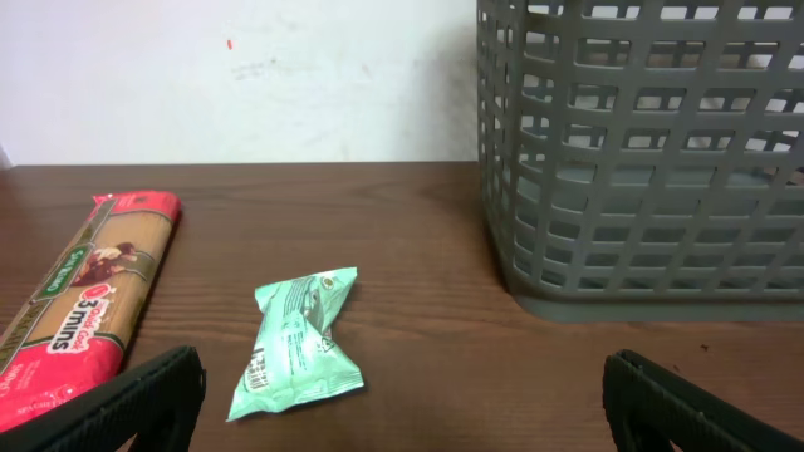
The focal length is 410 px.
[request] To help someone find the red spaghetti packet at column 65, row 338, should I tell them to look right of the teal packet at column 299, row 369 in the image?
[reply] No.
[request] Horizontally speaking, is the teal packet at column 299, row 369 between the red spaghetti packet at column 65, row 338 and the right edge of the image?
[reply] Yes.
